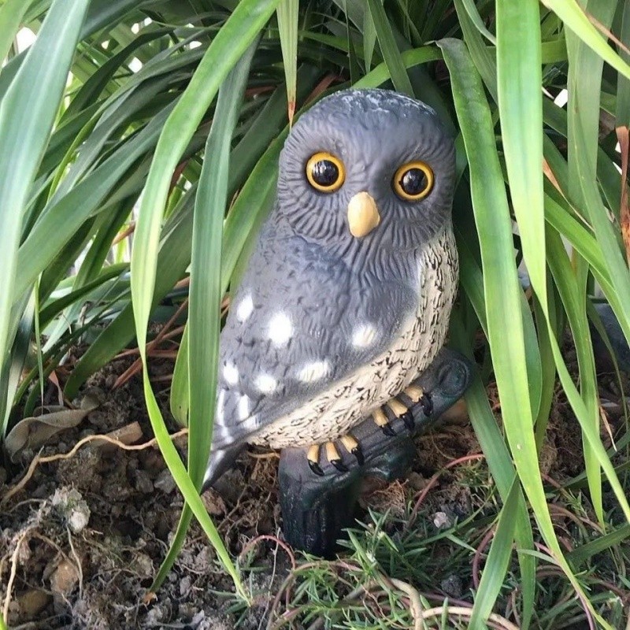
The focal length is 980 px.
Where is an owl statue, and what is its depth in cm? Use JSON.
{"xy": [342, 281], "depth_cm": 45.6}
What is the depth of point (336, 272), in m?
0.457
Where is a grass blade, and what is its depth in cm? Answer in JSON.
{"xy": [207, 298], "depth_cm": 43.3}
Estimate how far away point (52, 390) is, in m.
0.642
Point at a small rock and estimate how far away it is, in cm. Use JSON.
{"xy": [72, 508], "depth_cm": 54.4}
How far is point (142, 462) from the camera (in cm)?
61.2
